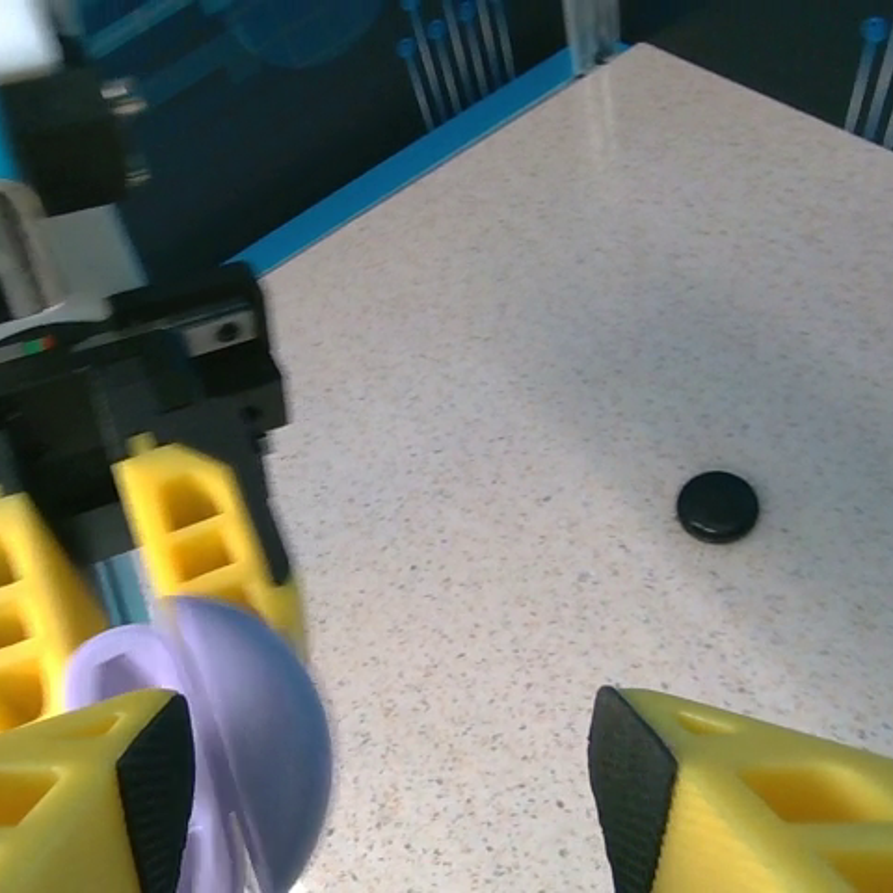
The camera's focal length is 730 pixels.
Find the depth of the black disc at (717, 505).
17.8in

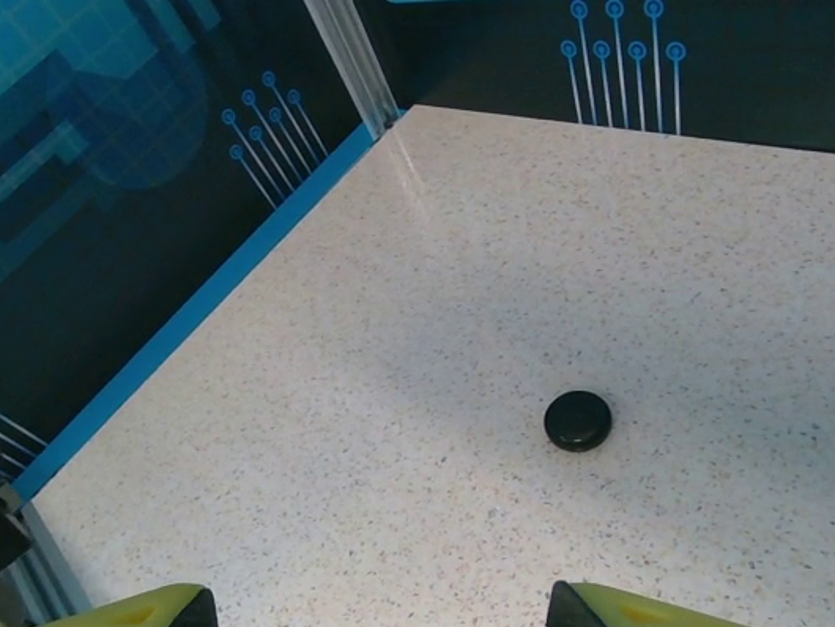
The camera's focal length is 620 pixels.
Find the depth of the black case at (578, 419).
17.9in

